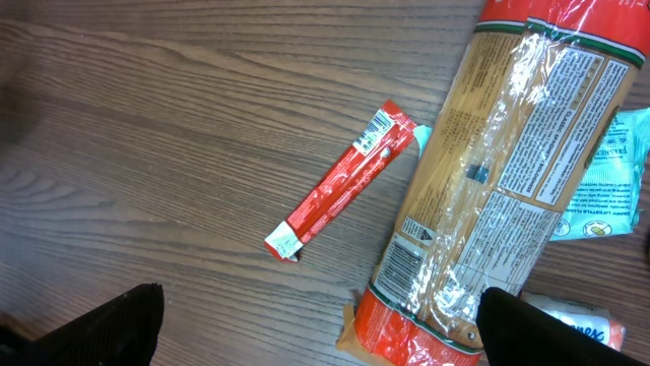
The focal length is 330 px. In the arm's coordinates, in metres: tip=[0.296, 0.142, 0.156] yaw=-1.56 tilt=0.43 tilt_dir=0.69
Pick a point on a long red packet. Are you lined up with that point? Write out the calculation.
Long red packet: at (387, 137)
Going straight down, the gripper lands at: (383, 207)
Offset right in the image ≈ 0.002 m
Offset up in the image ≈ 0.053 m
Image right, in the arm's axes = (cos(yaw), sin(yaw)) = (cos(-1.56), sin(-1.56)) = (0.011, -1.000)
Image up, in the arm's axes = (-sin(yaw), cos(yaw)) = (1.000, 0.011)
Move = offset right · image right + offset up · image up = 0.002 · (0.011, -1.000) + 0.053 · (1.000, 0.011) = (0.053, -0.001) m
Goal = tip + move = (0.296, 0.142) + (0.053, -0.001) = (0.349, 0.141) m
Distance to move = √(0.053² + (-0.001)²) = 0.053 m
Lined up (within 0.02 m)? 0.053 ≥ 0.02, so no
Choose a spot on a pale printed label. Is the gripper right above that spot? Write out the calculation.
Pale printed label: at (576, 66)
Going straight down, the gripper lands at: (383, 207)
Offset right in the image ≈ 0.097 m
Offset up in the image ≈ 0.084 m
Image right, in the arm's axes = (cos(yaw), sin(yaw)) = (cos(-1.56), sin(-1.56)) = (0.011, -1.000)
Image up, in the arm's axes = (-sin(yaw), cos(yaw)) = (1.000, 0.011)
Move = offset right · image right + offset up · image up = 0.097 · (0.011, -1.000) + 0.084 · (1.000, 0.011) = (0.085, -0.096) m
Goal = tip + move = (0.296, 0.142) + (0.085, -0.096) = (0.381, 0.046) m
Distance to move = √(0.085² + (-0.096)²) = 0.128 m
Lined up (within 0.02 m)? 0.128 ≥ 0.02, so no
